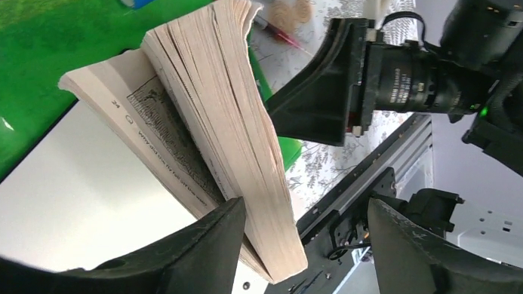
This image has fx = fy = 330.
Would the fingertips undershoot the level of the book @ (171, 94) were the gripper moved 16 mm forward along its axis? Answer: Yep.
Which way, right or left, must a person slide the book @ (171, 94) in this image to put it in line with the gripper? Answer: right
